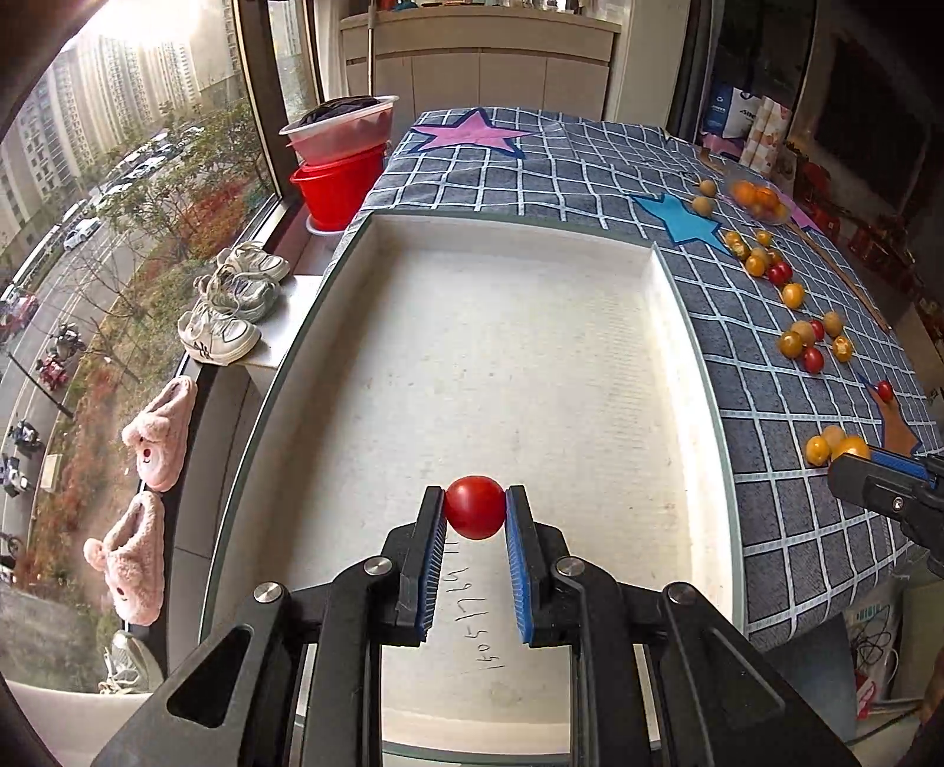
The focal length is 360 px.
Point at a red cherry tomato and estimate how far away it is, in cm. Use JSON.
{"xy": [475, 508], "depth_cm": 11.3}
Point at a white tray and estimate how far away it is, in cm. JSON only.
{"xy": [691, 378], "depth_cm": 17.6}
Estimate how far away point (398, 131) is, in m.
1.31
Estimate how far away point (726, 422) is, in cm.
18.6
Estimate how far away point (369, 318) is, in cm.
21.4
